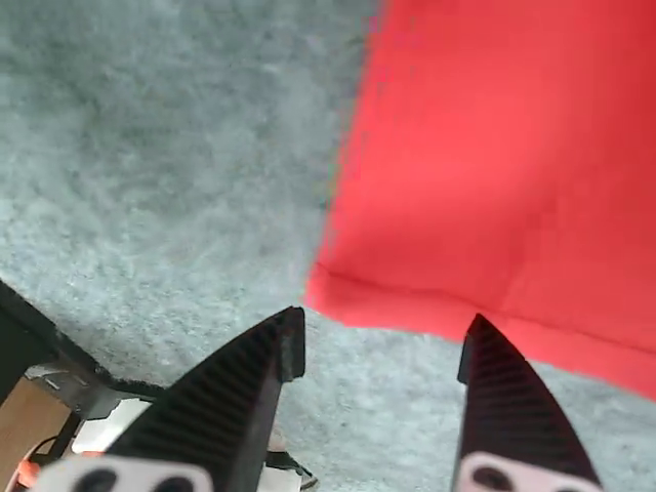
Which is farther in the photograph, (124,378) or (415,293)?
(124,378)

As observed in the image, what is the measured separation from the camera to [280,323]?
123 millimetres

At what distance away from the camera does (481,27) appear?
9.0 cm

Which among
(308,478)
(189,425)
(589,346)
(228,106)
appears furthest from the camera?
(308,478)

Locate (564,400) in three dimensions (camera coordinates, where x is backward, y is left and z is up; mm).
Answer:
(-170, -82, -56)

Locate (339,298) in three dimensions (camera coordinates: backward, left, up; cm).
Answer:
(-14.8, 0.0, -1.7)

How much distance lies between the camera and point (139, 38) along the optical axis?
0.099 m

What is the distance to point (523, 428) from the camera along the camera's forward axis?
84 millimetres

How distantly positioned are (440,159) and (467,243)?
0.028 m

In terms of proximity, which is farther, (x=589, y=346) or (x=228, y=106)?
(x=589, y=346)

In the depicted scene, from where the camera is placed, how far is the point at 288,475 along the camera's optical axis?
23.3cm

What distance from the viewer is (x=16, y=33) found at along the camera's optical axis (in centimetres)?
10.2

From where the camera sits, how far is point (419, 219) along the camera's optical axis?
123 millimetres

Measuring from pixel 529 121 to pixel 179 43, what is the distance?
0.253 ft

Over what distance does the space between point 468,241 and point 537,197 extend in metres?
0.021

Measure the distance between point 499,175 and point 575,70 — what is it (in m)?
0.027

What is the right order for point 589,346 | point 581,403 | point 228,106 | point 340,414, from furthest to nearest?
point 340,414
point 581,403
point 589,346
point 228,106

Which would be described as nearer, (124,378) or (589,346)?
(589,346)

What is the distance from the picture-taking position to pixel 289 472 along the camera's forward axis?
23.4cm

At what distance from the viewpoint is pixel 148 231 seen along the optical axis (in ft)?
0.453

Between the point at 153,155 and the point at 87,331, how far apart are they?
95 mm

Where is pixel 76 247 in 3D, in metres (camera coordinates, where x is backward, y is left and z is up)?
(-0.146, 0.083, 0.000)

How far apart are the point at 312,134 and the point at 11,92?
74 millimetres
